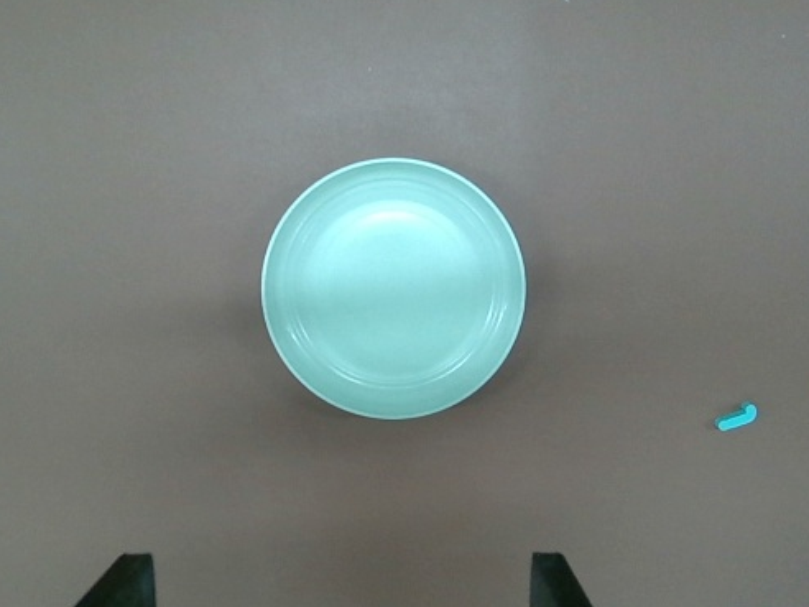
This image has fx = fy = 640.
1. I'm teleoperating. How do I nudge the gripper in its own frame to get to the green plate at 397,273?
right by 19 millimeters; up by 73 millimeters; forward by 337 millimeters
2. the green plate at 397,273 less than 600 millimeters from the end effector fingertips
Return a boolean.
true
